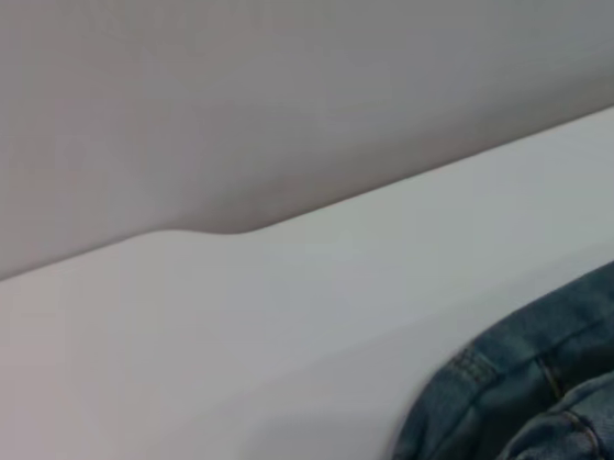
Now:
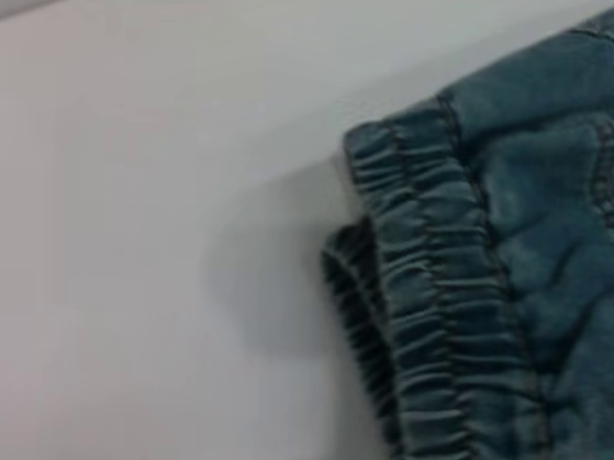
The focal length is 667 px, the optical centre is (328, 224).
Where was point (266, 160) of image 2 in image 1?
[316, 386]
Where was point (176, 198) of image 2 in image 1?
[231, 424]
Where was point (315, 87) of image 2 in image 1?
[360, 314]
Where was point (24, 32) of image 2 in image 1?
[103, 268]
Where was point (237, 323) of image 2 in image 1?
out of view
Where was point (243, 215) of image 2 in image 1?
[294, 441]
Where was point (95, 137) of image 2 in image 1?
[160, 364]
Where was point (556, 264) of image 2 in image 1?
out of view
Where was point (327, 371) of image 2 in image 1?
out of view
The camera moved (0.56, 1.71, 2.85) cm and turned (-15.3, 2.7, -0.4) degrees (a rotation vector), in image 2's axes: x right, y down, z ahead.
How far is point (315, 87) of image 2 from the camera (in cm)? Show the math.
Match in image 1: (360, 314)
Lens distortion: small
Corrected for the turn = (360, 314) rotated by (15.3, -2.7, 0.4) degrees = (328, 135)
Shift in y = 135 - 87 = 48 px
Pixels from centre = 135 - 224 = -89 px
Depth = (focal length × move down - pixels from centre × move ahead) / shift = (667 × 1.71 - (-89) × 2.85) / 48 = (1140.57 - (-253.65)) / 48 = 1394.22 / 48 = 29.0 cm
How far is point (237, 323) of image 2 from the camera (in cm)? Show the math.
Match in image 1: out of view, so can't triangulate
Depth by eye ≈ 25.0 cm
